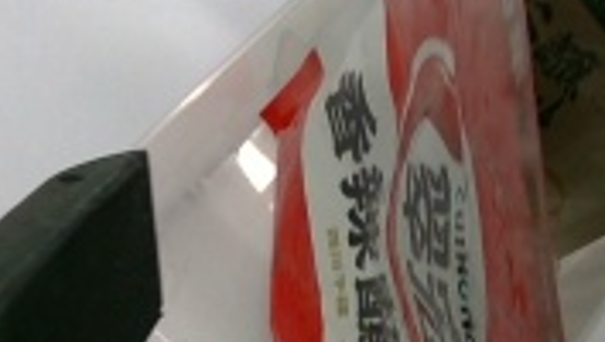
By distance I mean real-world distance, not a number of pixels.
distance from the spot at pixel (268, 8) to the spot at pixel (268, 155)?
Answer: They're about 6.7 centimetres apart.
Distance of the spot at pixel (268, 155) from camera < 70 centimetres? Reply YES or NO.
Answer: YES.
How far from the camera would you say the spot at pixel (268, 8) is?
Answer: Its depth is about 32.7 centimetres.
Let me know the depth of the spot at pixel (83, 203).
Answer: Close to 8.4 centimetres.
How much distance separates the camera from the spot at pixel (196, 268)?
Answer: 29.7 centimetres or so.
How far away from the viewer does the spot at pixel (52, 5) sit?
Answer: I'd say 32.2 centimetres.
